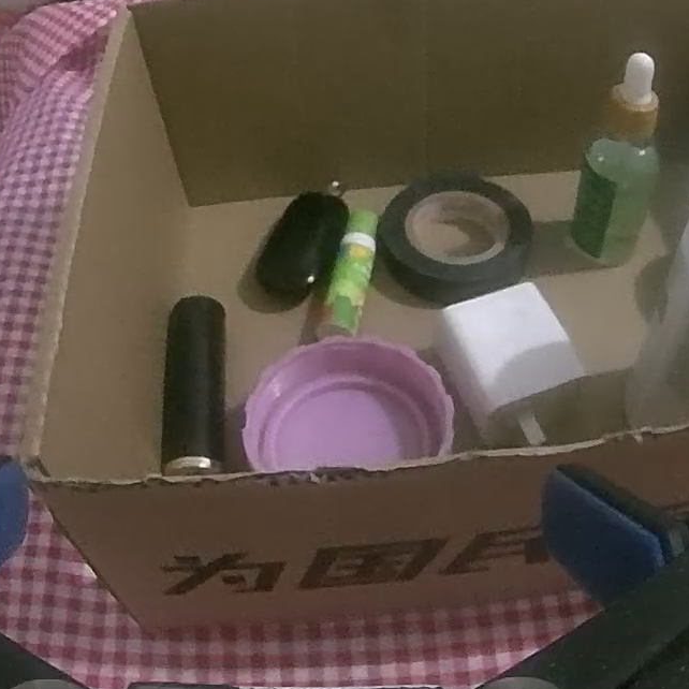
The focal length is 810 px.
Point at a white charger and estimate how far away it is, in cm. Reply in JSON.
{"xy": [509, 347], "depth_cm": 27.4}
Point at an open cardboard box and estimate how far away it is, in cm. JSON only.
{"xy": [498, 559], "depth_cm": 20.5}
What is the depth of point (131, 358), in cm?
25.5
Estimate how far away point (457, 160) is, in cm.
36.8
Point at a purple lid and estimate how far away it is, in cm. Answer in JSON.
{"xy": [348, 409], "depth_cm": 29.1}
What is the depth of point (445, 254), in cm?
33.0
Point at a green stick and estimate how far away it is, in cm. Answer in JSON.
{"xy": [350, 269], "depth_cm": 32.3}
